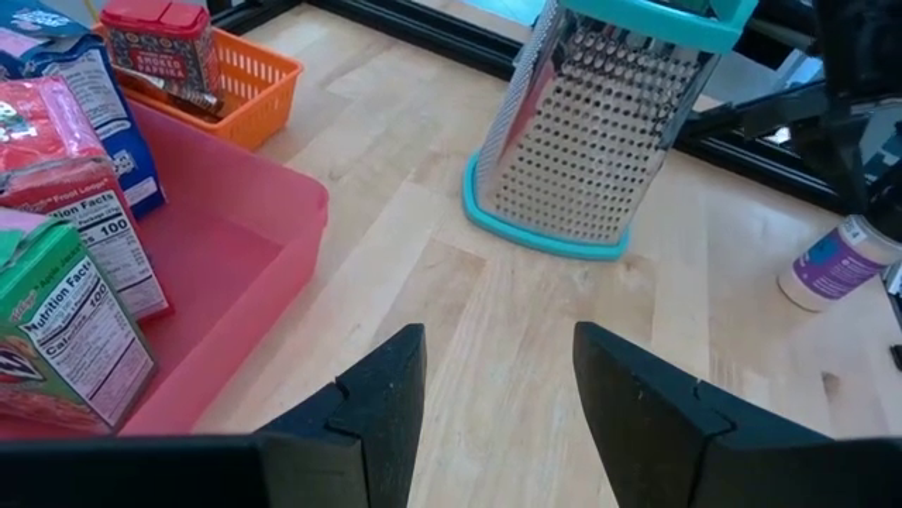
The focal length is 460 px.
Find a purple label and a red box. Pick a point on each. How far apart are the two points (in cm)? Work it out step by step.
Purple label: pixel (832, 268), depth: about 37.4 cm
Red box: pixel (233, 234), depth: about 32.6 cm
Gap in the image plane: about 47.2 cm
Depth gap = 37.4 - 32.6 = 4.8 cm
Straight-line distance = sqrt(gap in the image plane^2 + depth gap^2) = sqrt(47.2^2 + 4.8^2) = 47.4 cm
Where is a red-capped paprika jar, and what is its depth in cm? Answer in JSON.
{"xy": [158, 28], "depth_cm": 32.5}
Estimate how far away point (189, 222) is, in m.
0.32
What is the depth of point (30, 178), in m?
0.17
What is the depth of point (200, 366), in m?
0.21
